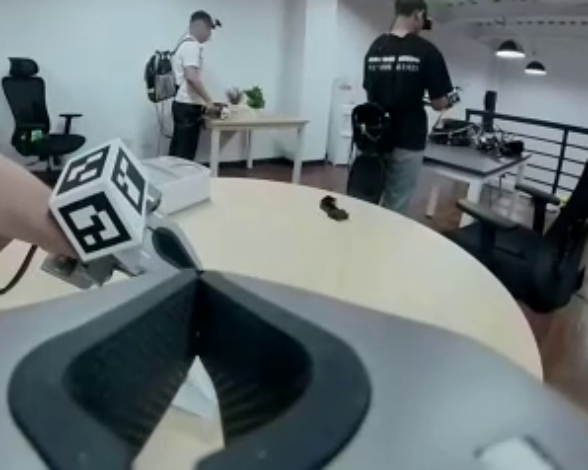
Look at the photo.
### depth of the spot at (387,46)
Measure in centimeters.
135

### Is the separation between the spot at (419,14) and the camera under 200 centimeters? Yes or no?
yes

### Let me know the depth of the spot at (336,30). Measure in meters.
3.28

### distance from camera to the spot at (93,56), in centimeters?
197

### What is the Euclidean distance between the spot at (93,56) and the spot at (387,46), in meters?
2.53

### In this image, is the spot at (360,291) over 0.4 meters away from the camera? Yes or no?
yes

